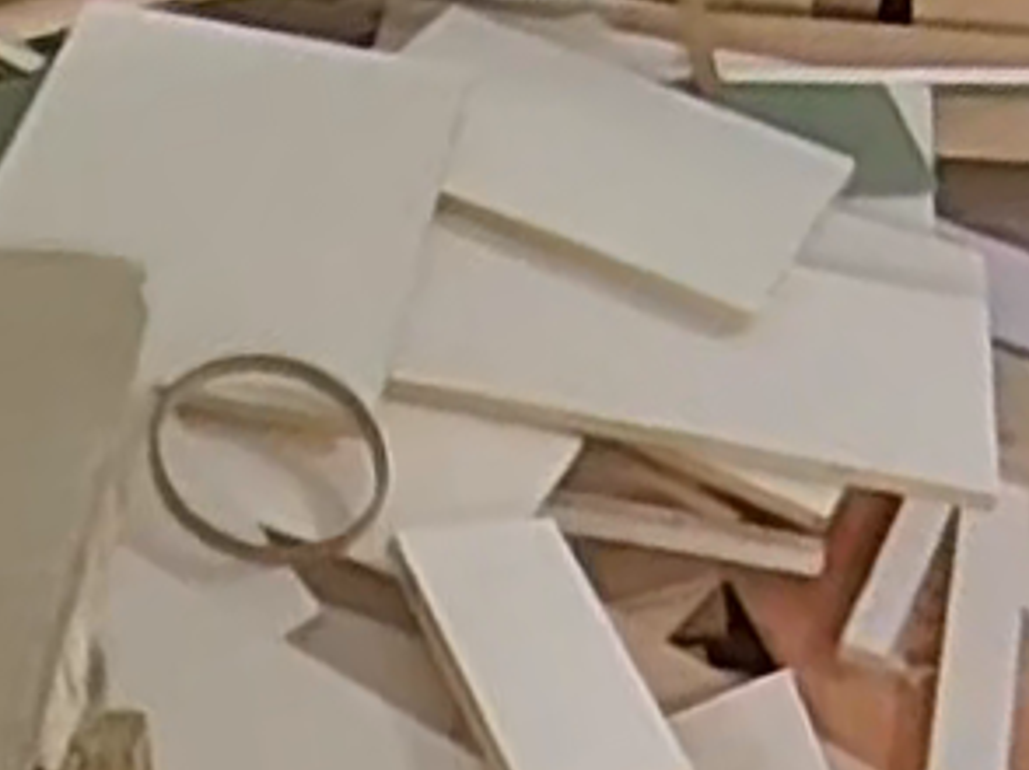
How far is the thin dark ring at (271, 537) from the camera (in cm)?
154.6
